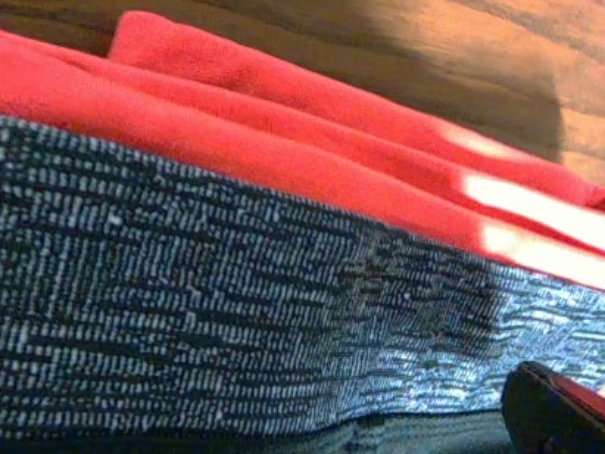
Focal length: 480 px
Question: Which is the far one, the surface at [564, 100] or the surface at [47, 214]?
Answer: The surface at [564, 100]

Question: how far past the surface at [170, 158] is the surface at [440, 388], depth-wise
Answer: 2.0 inches

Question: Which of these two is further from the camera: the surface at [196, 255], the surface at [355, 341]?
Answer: The surface at [355, 341]

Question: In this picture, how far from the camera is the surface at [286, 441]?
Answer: 3.7 inches

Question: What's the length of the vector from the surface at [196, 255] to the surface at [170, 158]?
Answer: 0.6 inches

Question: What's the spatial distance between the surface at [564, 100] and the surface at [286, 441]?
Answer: 5.7 inches

